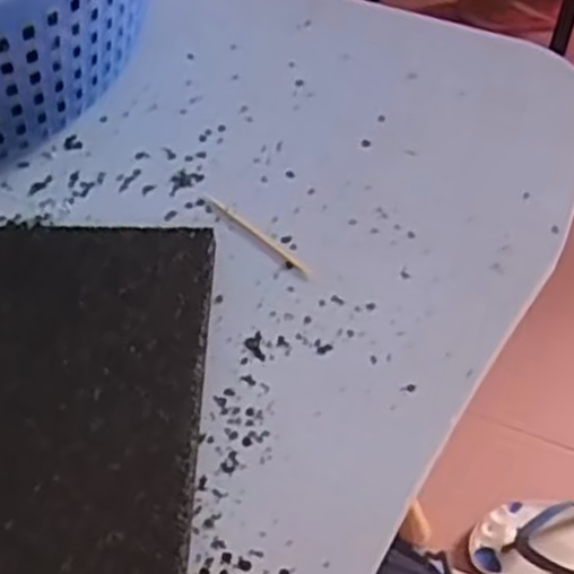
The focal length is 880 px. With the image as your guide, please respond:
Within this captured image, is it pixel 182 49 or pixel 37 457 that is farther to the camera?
pixel 182 49

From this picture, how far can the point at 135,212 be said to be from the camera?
36.5 cm

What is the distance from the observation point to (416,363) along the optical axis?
0.321m

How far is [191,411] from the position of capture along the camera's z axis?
29.5 centimetres

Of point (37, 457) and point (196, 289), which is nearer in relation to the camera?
point (37, 457)

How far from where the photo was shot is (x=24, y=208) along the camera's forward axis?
1.198ft

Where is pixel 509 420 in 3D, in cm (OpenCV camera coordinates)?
(28.8, 17.4, 114.4)

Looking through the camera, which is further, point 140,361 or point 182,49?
point 182,49

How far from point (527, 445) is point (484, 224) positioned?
829mm

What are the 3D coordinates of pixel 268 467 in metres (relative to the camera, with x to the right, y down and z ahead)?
(-0.006, 0.061, 0.296)

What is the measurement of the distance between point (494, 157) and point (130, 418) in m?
0.194

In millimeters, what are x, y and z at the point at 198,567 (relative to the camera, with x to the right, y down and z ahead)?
(-28, 89, 274)

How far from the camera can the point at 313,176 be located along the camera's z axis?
0.376 m

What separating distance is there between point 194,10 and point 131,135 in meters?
0.083

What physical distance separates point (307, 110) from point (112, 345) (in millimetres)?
152

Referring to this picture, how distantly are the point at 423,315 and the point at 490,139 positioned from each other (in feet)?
0.325

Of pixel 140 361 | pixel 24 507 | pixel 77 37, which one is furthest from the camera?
pixel 77 37

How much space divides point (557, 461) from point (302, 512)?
903 mm

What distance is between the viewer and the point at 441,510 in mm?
1039

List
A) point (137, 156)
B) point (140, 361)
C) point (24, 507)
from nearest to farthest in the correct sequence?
point (24, 507)
point (140, 361)
point (137, 156)

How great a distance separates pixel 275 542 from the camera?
10.99 inches

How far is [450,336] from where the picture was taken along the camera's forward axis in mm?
327

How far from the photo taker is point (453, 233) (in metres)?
0.359
